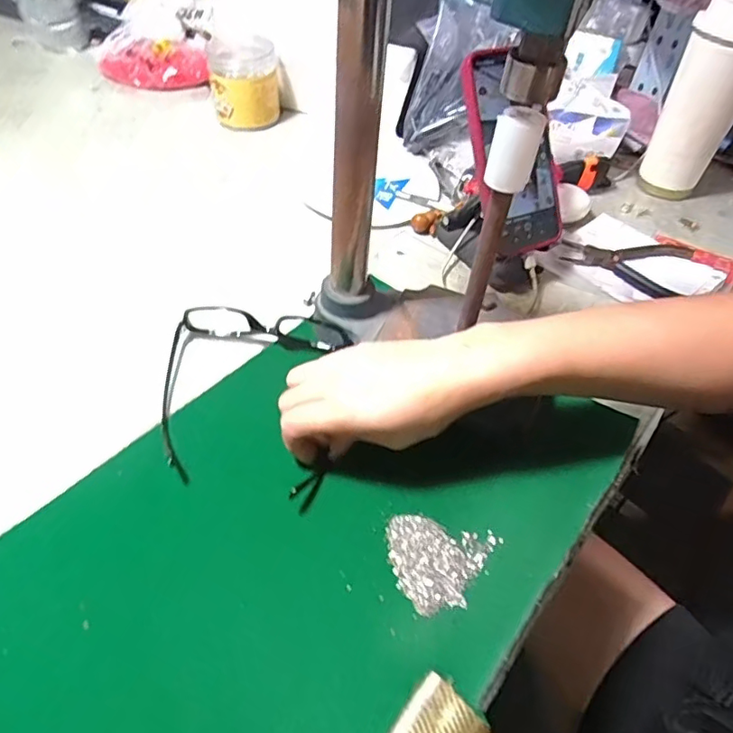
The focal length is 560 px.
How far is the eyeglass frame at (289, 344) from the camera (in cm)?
42.0
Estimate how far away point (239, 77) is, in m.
0.647
